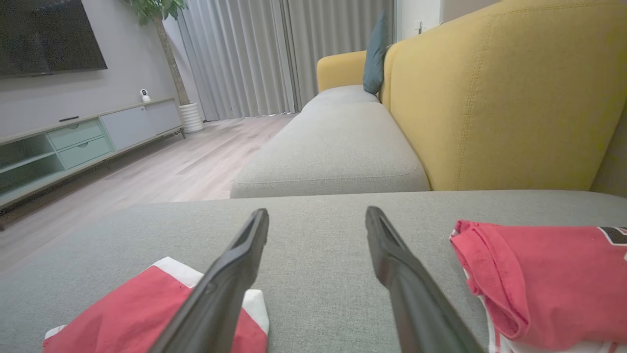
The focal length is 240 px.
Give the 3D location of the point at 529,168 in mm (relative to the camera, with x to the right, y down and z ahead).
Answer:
(441, -57, 480)

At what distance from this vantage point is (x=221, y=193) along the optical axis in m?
1.44

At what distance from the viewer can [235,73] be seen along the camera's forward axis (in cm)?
362.8

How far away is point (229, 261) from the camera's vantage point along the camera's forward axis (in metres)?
0.08

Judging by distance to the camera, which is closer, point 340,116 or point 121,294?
point 121,294

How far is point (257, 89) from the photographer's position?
12.094ft

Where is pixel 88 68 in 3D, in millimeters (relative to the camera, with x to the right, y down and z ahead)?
(-2092, -1189, 2132)

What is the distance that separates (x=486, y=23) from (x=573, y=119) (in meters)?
0.24

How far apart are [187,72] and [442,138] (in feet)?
13.52

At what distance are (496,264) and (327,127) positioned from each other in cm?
83.6

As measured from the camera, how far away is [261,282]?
28.0 cm

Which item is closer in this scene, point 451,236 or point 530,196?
point 451,236

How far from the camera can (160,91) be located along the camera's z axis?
10.133ft

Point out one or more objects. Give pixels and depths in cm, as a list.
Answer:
- garment (132, 309): 20.7 cm

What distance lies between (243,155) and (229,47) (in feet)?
7.83

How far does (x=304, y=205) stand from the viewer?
1.452ft

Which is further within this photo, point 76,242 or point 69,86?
point 69,86

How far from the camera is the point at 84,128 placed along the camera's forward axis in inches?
74.50
